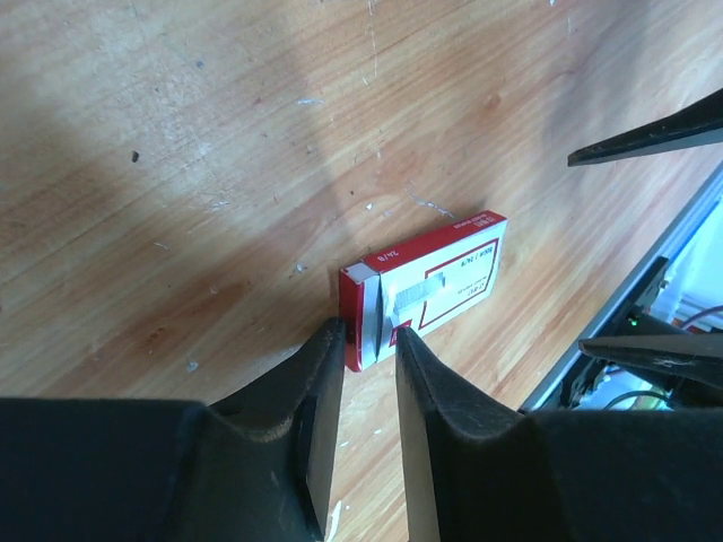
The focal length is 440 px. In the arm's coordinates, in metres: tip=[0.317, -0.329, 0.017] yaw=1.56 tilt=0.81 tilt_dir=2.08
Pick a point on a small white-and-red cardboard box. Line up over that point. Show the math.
Small white-and-red cardboard box: pixel (423, 281)
Going straight down, the gripper lands at: (366, 329)
Gap right in the picture ≈ 0.022 m
Gap up in the picture ≈ 0.012 m
Picture right, in the arm's axes = (cos(yaw), sin(yaw)) = (cos(1.56), sin(1.56)) = (0.011, 1.000)
Picture up, in the arm's axes = (-sin(yaw), cos(yaw)) = (-1.000, 0.011)
Move = gap right × picture right + gap up × picture up = 0.022 × (0.011, 1.000) + 0.012 × (-1.000, 0.011) = (-0.012, 0.022) m
Target = tip + move = (0.317, -0.329) + (-0.012, 0.022) = (0.305, -0.307) m
Length of the move = √((-0.012)² + 0.022²) = 0.025 m
Lined up before moving (within 0.02 m)? 0.025 ≥ 0.02, so no
